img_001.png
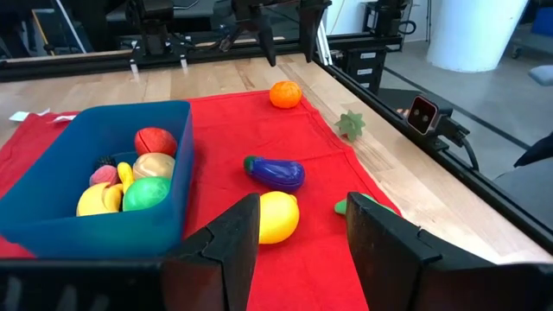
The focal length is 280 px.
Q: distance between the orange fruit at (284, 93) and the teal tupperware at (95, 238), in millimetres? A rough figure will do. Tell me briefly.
About 328 mm, straight-line.
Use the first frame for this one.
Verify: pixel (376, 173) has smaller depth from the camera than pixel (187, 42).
Yes
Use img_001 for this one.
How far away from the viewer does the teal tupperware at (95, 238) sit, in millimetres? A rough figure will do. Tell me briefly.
Somewhere near 209 mm.
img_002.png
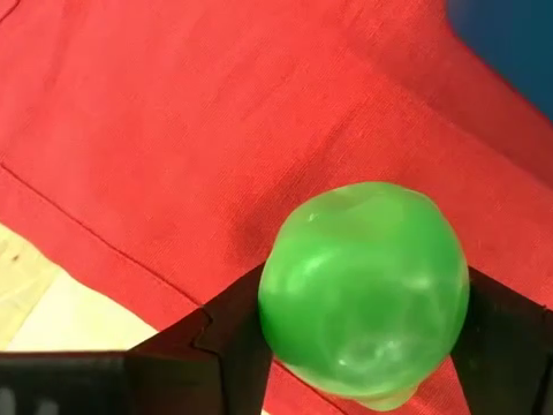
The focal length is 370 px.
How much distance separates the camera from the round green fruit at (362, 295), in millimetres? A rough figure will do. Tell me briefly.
Roughly 69 mm.
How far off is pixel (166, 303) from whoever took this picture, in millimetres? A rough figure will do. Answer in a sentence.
Pixel (166, 303) sits about 117 mm away.
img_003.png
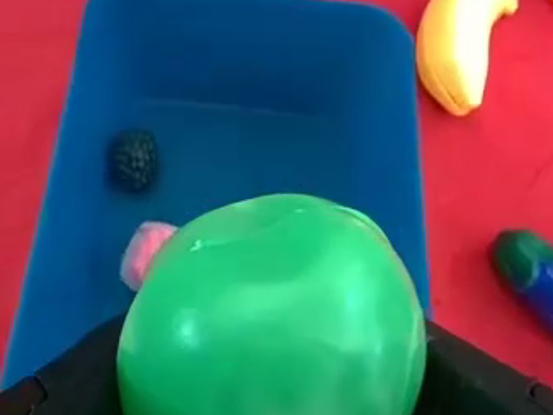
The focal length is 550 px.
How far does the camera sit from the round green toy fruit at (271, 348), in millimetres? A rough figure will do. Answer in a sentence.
It's about 69 mm away.
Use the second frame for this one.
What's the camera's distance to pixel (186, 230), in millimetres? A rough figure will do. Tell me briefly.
Estimated at 117 mm.
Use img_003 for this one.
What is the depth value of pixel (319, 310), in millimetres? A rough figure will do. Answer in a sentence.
It's about 72 mm away.
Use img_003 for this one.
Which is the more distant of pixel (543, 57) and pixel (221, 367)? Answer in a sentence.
It would be pixel (543, 57).
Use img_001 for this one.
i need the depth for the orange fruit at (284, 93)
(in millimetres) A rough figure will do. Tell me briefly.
Roughly 452 mm from the viewpoint.
